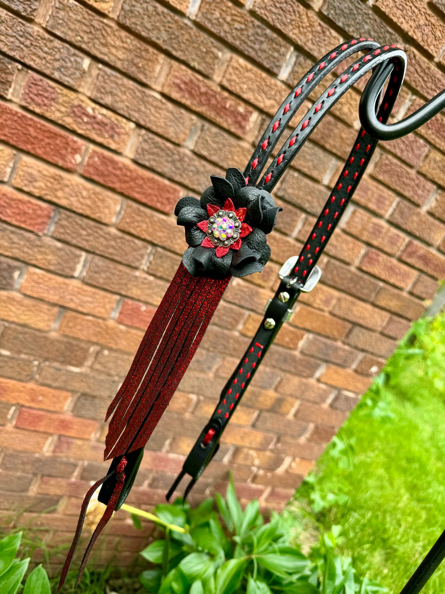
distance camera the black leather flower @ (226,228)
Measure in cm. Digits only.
53.5
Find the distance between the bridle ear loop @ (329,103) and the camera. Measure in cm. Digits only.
55.9
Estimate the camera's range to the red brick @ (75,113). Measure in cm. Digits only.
82.0
